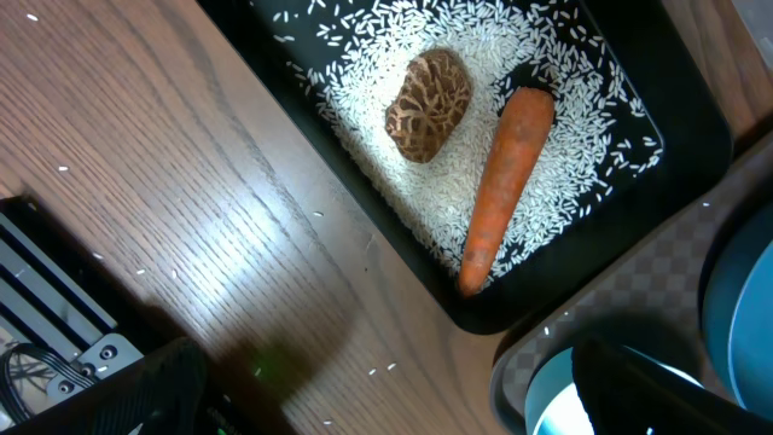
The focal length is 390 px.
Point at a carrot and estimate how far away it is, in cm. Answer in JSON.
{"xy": [527, 116], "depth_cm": 21.5}
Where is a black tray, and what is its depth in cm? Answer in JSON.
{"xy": [524, 295], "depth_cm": 25.0}
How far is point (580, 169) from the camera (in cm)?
25.1
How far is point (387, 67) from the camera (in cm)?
23.5
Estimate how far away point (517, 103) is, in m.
0.218
